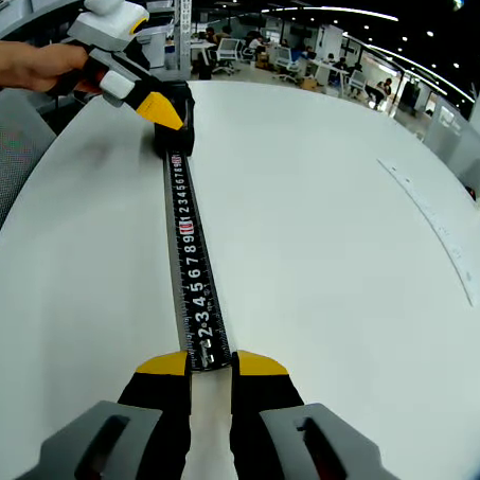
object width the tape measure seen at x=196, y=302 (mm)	27
